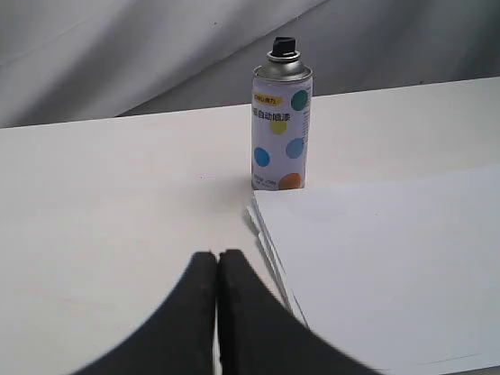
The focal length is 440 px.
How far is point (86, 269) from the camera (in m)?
0.395
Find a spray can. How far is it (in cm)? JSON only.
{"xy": [281, 128], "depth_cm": 43.5}
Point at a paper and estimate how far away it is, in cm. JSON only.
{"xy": [386, 266], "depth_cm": 37.3}
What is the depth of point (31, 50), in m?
0.829
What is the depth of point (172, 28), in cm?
88.3
